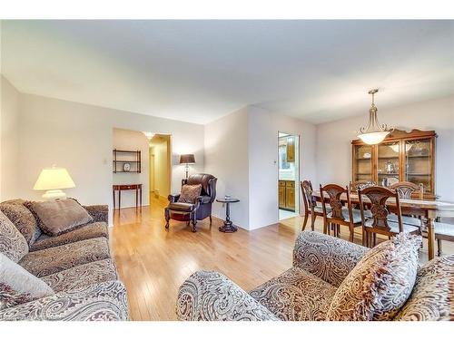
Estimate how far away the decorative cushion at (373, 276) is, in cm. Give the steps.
Edges: (417, 235), (346, 320)
Physical size ≈ 35.6 cm
Apparent size = sqrt((417 - 346)^2 + (320 - 235)^2) = 111 px
Focal length ≈ 190 px
Distance from the camera = focal length * physical size / apparent size = 190 * 35.6 / 111 = 60.9 cm
